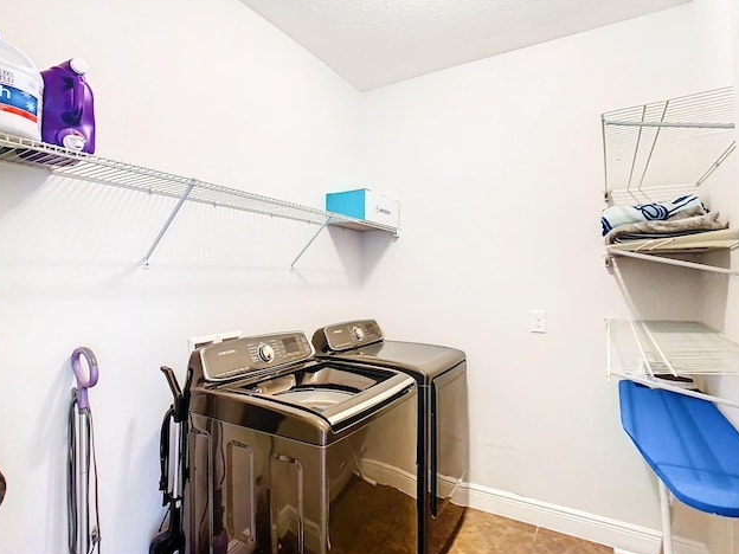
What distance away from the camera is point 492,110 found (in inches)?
89.9

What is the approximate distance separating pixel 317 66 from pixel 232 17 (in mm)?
633

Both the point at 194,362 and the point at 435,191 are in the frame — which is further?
the point at 435,191

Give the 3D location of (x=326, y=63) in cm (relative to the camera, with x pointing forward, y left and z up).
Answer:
(238, 26, 127)

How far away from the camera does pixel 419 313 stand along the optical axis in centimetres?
247

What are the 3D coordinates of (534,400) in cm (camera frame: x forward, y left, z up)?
(214, -88, -66)

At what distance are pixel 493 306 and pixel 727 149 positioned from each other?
1192 mm

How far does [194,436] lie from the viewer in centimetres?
133

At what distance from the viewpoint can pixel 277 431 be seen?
3.71 feet

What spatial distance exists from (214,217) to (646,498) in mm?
2350

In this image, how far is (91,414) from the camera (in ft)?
4.12

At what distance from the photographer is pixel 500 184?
2.25 m

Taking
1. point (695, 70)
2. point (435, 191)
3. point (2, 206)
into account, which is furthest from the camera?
point (435, 191)

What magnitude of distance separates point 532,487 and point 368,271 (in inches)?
60.4

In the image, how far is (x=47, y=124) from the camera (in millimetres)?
1031

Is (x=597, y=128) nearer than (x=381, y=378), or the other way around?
(x=381, y=378)

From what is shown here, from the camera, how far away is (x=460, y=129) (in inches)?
93.7

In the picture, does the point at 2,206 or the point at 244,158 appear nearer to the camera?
the point at 2,206

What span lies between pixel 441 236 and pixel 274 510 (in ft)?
5.63

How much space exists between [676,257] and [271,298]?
1.91 metres

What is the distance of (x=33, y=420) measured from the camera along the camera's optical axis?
114 centimetres

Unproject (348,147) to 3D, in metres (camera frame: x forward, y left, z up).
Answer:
(2.61, 0.14, 0.84)

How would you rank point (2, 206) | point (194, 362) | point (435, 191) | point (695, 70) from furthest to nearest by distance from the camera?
point (435, 191) → point (695, 70) → point (194, 362) → point (2, 206)
